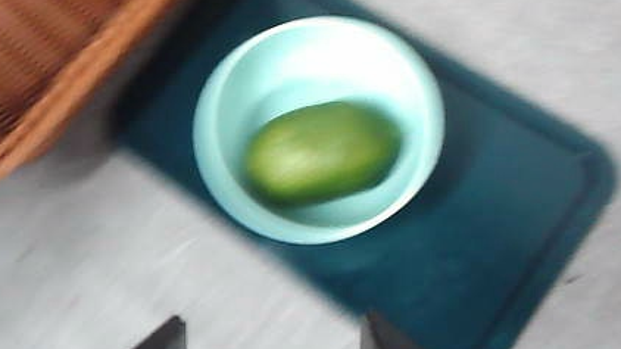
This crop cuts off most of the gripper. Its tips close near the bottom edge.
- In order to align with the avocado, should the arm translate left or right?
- right
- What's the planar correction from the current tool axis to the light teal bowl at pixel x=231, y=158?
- 2.2 centimeters left, then 4.8 centimeters down
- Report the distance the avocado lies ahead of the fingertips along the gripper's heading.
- 21.3 centimeters
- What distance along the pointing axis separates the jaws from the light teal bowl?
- 23.6 centimeters
